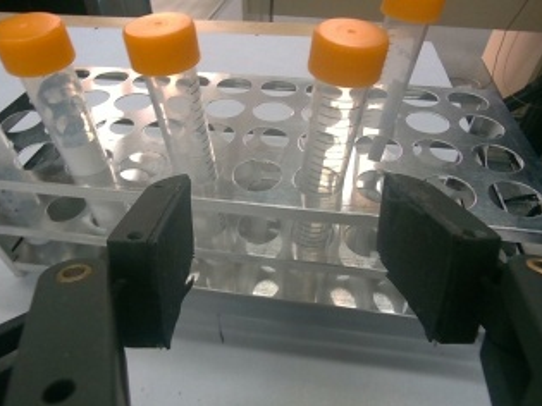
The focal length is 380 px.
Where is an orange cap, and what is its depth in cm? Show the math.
Pixel: (30, 38)
Edge pixels: (0, 56), (66, 31)
Size in the image = √((66 - 0)² + (56 - 31)²) = 71 px
Real size ≈ 2.0 cm
Distance from the camera = focal length × real size / size in the image = 380 × 2.0 / 71 = 10.7 cm
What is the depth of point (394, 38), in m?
0.139
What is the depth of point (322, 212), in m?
0.131
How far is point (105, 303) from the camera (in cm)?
6.3
